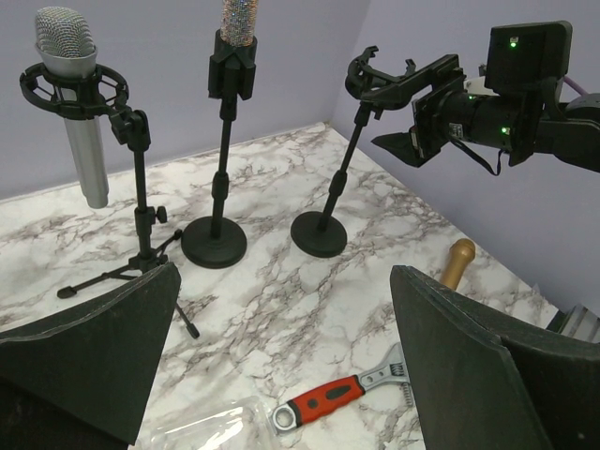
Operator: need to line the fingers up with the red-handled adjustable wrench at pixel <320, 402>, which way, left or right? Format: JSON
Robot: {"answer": "right"}
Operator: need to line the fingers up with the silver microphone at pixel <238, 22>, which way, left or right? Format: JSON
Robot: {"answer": "left"}
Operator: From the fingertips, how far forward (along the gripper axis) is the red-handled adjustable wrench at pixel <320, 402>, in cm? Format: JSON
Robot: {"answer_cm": 5.0}
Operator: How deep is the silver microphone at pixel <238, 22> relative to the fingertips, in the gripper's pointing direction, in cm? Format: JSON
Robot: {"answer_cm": 35.6}
